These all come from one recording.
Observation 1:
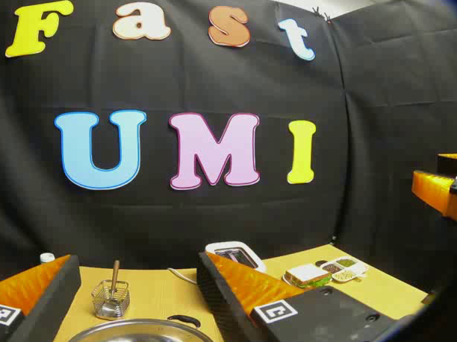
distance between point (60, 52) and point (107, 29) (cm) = 21.2
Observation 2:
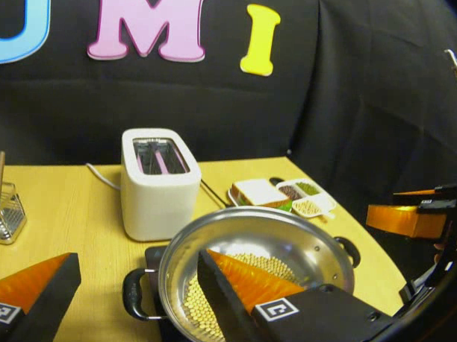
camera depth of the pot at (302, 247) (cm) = 37.5
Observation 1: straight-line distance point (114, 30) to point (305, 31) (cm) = 95.1
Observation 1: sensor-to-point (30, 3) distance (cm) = 52.6
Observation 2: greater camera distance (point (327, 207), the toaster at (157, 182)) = point (327, 207)
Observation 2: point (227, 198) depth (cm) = 59.2
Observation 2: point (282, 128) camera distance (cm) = 108.3
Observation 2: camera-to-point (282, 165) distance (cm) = 81.8
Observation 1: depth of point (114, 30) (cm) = 70.5
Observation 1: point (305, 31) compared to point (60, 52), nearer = point (60, 52)
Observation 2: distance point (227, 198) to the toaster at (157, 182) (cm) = 26.6
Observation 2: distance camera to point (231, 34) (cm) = 69.1
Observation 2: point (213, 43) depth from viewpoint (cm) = 68.0
